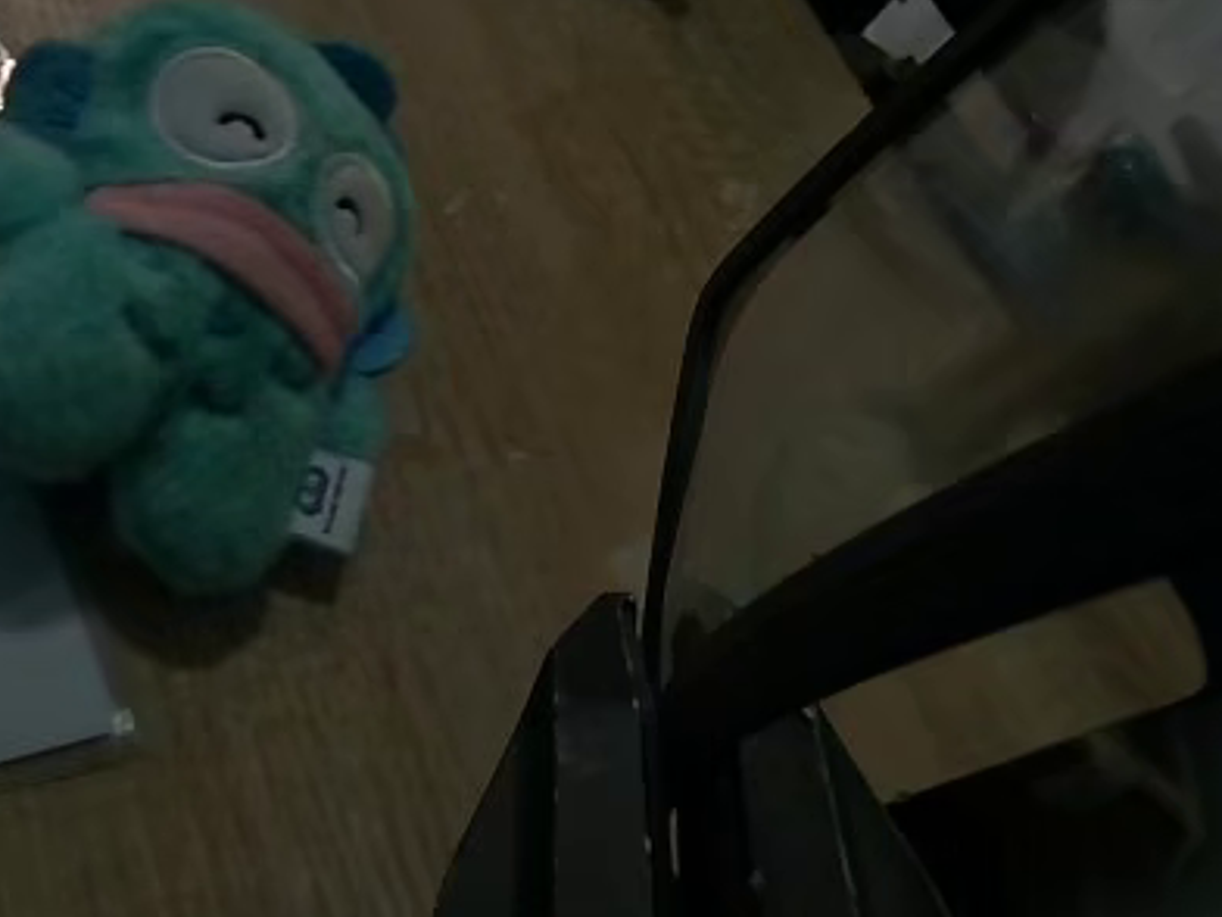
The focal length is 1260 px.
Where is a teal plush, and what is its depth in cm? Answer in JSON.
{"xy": [185, 285], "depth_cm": 18.8}
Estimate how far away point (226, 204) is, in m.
0.195
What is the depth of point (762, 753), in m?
0.080
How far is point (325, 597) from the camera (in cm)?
22.4
